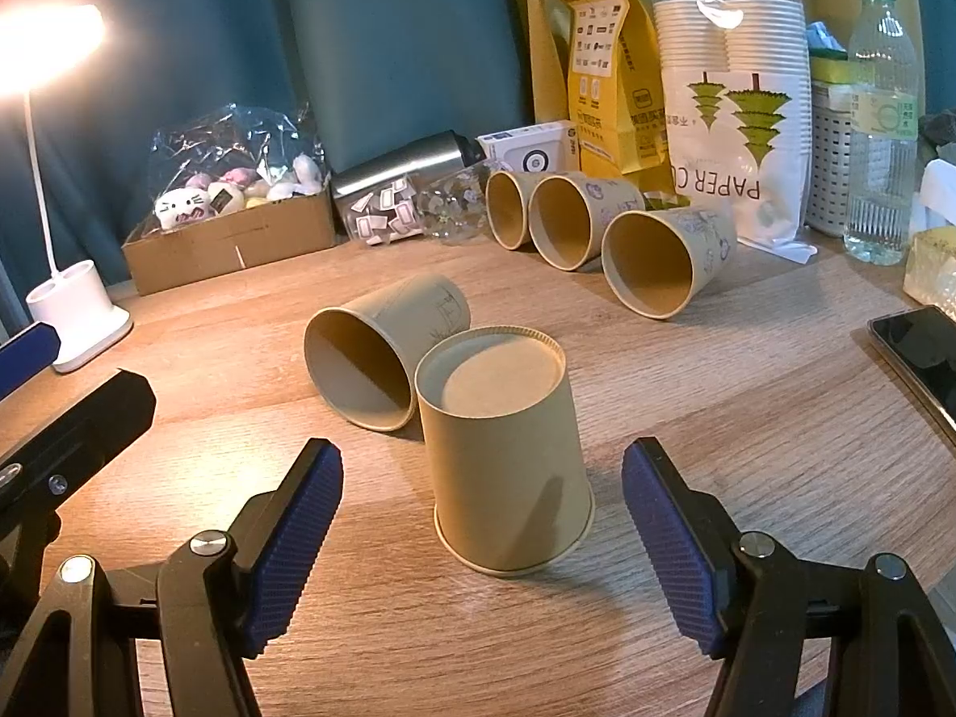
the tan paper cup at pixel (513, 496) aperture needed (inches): 2
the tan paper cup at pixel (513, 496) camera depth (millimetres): 159
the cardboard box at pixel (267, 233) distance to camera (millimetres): 496
